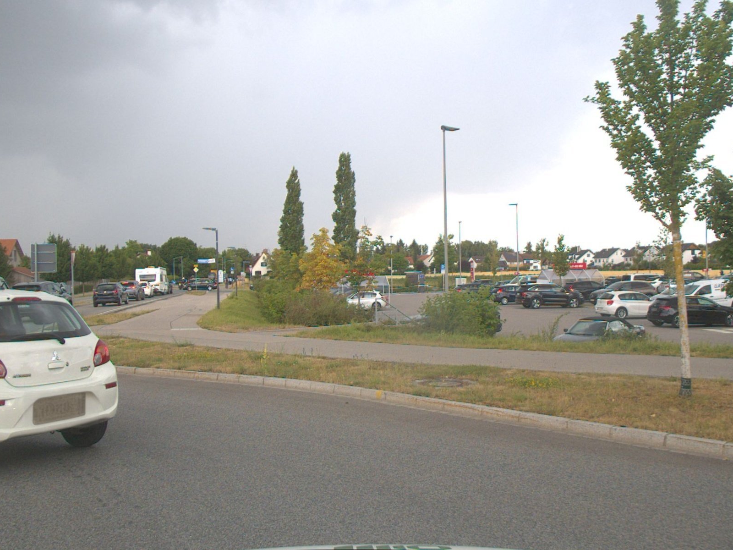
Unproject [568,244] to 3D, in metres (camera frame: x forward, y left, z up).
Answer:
(57.20, -15.54, 2.26)

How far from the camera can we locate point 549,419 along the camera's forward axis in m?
8.04

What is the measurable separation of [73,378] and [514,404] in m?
5.03

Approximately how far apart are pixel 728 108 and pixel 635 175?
1287mm

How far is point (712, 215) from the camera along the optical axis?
16.9 meters

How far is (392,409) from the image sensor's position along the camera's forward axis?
9191 mm

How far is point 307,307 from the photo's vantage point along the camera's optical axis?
26814mm

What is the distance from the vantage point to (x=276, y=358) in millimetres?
13709

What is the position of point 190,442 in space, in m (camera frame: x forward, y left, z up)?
(7.34, 1.75, -1.58)

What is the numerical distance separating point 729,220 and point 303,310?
578 inches

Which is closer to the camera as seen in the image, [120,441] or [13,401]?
[13,401]

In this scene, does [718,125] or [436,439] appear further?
[718,125]

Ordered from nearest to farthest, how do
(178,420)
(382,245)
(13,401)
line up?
(13,401) → (178,420) → (382,245)

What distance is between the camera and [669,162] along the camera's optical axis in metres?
9.08

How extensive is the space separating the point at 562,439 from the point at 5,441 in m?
4.93

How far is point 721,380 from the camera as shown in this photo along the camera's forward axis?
10342 mm

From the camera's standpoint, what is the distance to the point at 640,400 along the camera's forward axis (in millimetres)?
9101

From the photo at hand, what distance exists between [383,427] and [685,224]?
444cm

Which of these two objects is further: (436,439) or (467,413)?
(467,413)

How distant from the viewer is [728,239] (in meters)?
17.4

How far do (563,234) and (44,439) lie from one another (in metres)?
54.9

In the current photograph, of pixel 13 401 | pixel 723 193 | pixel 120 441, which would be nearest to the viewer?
pixel 13 401

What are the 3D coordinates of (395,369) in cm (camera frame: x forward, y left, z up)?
(1239, -48, -151)
